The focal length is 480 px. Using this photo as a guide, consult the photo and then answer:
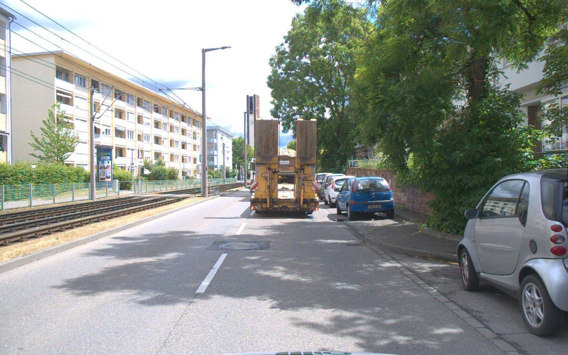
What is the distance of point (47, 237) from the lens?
12.7m

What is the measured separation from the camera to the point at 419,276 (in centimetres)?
740

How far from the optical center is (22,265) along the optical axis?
7838 mm

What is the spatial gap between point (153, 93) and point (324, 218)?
2614 inches

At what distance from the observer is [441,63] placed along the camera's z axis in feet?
33.2

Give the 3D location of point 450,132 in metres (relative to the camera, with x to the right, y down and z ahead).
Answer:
(4.10, -1.02, 12.11)

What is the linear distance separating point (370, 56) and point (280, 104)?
36315mm

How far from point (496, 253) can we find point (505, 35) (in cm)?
273

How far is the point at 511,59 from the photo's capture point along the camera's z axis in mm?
15289

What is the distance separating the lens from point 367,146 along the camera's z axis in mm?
10590

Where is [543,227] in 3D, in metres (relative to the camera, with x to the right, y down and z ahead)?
(2.51, 0.50, 4.70)

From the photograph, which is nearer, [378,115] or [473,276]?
[473,276]

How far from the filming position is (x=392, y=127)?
31.9 feet

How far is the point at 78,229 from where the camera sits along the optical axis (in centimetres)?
1477

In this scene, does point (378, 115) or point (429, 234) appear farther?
point (429, 234)

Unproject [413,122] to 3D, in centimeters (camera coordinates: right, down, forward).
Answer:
(257, -102, 983)

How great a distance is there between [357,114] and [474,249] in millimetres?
5266

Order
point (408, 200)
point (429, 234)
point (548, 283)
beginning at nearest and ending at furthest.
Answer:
point (548, 283)
point (429, 234)
point (408, 200)

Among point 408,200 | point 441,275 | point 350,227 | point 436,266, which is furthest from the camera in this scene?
point 408,200

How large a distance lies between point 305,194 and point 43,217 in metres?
11.0

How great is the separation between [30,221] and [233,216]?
7.94 meters

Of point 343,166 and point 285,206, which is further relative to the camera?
point 343,166

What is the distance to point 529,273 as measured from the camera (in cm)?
498
